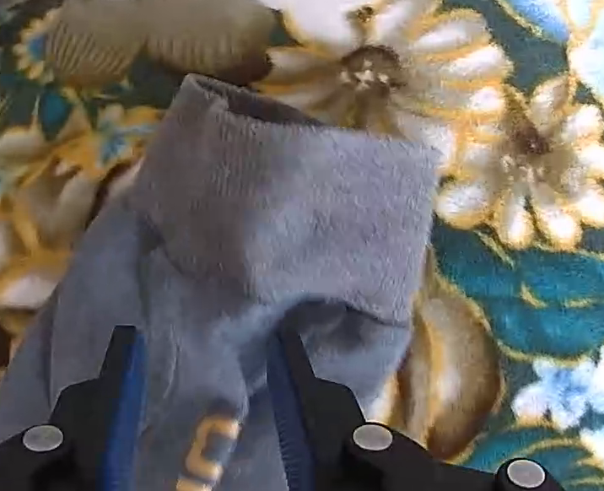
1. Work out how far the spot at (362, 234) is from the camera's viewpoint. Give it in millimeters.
122 millimeters.
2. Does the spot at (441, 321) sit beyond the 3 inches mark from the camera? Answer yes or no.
Yes.
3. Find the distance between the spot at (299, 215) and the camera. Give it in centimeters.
11.8 centimeters.
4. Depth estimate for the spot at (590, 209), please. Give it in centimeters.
13.8 centimeters.
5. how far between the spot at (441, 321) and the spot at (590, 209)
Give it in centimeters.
5.7 centimeters.
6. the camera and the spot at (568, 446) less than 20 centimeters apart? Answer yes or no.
Yes.
